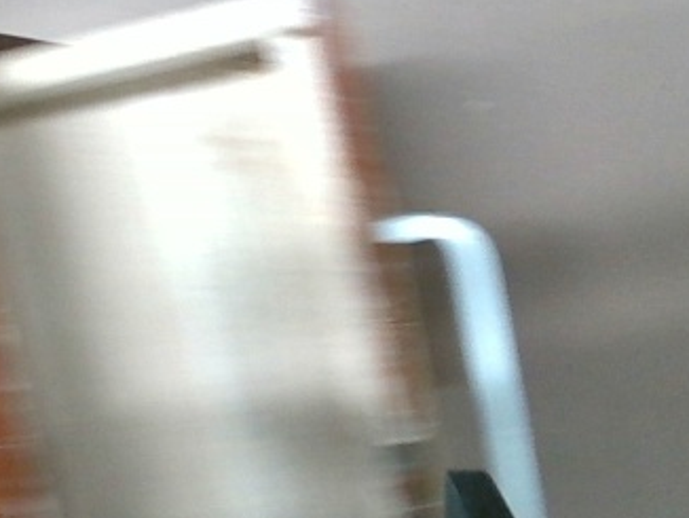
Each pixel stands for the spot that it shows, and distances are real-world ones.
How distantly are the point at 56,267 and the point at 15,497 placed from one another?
0.275ft

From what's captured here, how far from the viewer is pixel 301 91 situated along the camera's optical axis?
0.848 ft

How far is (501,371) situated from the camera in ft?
1.465

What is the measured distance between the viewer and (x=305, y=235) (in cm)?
28.9

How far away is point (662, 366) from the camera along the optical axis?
0.446m

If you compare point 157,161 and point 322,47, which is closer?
point 322,47

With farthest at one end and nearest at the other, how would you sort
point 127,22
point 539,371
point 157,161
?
point 539,371, point 127,22, point 157,161

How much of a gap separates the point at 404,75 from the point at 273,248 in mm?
161

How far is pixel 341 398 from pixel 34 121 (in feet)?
0.478

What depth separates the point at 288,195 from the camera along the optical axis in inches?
11.43

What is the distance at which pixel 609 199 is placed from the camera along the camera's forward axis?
1.403 feet

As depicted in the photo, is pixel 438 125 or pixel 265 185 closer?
pixel 265 185

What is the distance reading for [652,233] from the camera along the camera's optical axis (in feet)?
1.415

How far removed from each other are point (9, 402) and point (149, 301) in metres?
0.072

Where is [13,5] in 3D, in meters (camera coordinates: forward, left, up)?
(0.405, 0.174, 0.134)

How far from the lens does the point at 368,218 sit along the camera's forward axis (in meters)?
0.257

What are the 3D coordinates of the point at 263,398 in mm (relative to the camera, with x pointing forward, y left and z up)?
(298, 30, -50)

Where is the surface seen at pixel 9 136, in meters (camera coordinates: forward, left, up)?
(0.273, 0.117, 0.043)

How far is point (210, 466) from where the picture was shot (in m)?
0.301

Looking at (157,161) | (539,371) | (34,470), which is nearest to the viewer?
(34,470)

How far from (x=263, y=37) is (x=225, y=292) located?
93mm

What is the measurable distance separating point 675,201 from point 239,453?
25.7cm

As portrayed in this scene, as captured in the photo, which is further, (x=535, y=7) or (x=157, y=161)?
(x=535, y=7)
